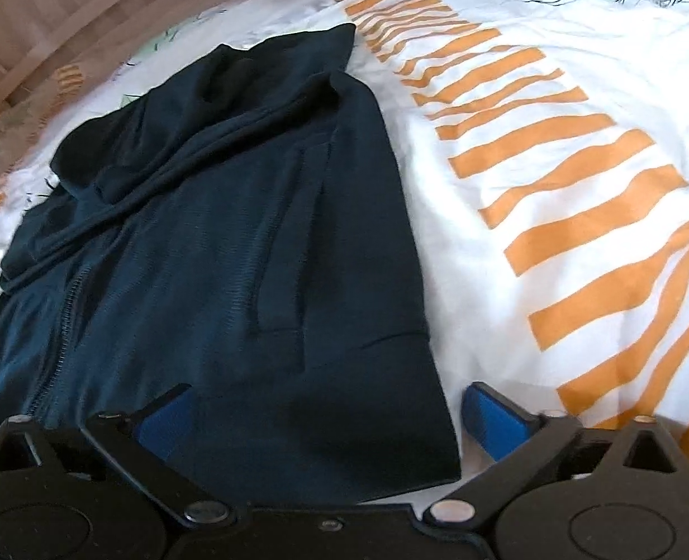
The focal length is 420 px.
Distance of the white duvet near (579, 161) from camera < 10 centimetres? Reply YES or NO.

NO

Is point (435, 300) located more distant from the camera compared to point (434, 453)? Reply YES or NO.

YES

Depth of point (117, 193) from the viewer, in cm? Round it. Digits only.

28

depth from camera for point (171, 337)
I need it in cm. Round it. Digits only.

18

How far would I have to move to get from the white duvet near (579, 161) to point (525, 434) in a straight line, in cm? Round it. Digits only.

13

